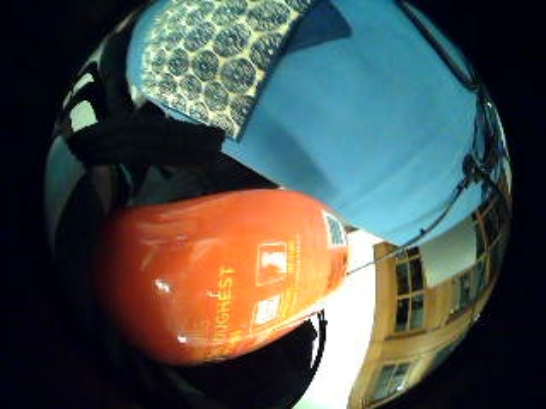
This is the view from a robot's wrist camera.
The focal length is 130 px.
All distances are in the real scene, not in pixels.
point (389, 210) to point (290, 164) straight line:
173 millimetres
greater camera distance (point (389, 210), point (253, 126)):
point (389, 210)
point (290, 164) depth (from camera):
167 millimetres
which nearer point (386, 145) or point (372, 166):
point (386, 145)
